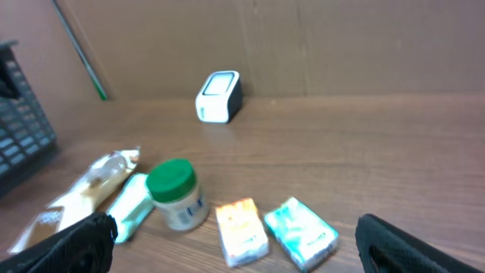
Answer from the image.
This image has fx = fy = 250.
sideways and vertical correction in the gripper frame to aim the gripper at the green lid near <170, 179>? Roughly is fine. left 9 cm / down 11 cm
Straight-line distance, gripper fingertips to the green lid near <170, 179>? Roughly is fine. 24 cm
